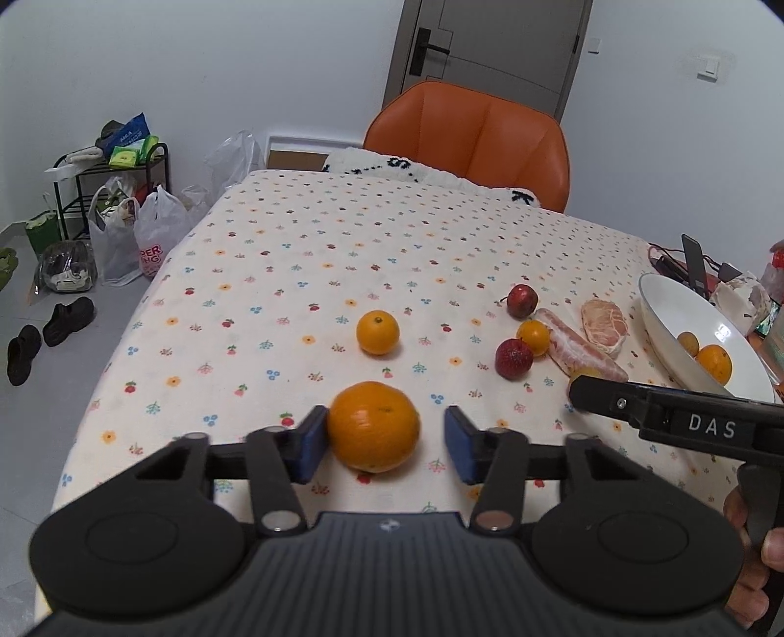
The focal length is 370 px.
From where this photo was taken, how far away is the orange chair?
Somewhere near 0.787 m.

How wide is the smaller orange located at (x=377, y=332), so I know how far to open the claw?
I'd put it at 0.025 m.

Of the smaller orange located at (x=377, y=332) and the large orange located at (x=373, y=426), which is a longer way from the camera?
I think the smaller orange.

